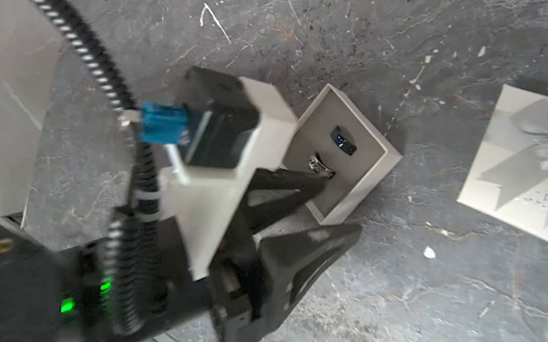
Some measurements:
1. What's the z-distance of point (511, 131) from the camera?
About 23.3 centimeters
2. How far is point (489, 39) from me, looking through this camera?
About 25.8 centimeters
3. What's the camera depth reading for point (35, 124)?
About 73.3 centimeters
